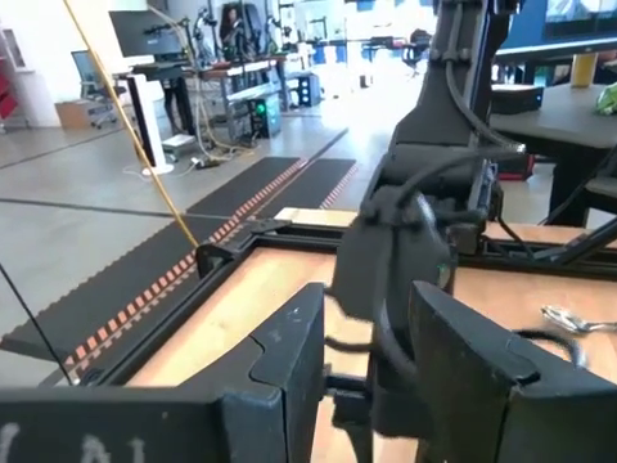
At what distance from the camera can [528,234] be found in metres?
0.707

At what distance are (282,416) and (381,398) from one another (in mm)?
208

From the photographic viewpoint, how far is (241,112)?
4931mm

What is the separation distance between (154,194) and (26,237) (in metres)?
0.955

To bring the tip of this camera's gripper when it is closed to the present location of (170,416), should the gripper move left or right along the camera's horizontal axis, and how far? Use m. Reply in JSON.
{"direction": "left", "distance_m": 0.027}

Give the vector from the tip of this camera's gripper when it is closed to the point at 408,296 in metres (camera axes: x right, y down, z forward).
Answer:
(0.040, 0.016, 0.122)

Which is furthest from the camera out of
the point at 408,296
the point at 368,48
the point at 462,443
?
the point at 368,48

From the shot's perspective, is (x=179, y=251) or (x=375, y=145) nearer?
(x=179, y=251)

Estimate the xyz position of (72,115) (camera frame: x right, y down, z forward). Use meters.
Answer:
(-3.224, -1.593, 5.844)

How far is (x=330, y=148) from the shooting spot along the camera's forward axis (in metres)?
4.408

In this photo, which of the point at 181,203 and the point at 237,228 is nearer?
the point at 237,228

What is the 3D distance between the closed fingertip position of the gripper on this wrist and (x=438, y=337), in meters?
0.029

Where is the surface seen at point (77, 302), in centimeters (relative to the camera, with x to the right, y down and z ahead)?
(-118.2, 36.7, 218.2)

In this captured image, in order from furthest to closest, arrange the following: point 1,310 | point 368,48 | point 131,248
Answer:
point 368,48 → point 131,248 → point 1,310

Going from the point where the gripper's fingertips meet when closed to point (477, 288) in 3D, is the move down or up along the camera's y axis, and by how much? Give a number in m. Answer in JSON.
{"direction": "down", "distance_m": 0.063}

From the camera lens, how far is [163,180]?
388.0 cm

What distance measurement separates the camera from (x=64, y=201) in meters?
3.575

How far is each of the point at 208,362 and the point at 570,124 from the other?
32.45 inches

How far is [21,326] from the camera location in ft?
6.718

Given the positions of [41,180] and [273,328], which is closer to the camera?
[273,328]

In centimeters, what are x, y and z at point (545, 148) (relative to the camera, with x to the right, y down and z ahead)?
(47.1, -16.5, 79.9)

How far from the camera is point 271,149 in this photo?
4526 millimetres

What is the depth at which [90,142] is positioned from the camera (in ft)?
17.745

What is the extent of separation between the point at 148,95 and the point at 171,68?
45.0 centimetres

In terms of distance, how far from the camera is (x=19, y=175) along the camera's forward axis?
4331 millimetres

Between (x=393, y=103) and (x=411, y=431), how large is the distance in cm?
554.6

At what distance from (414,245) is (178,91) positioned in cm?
493.5
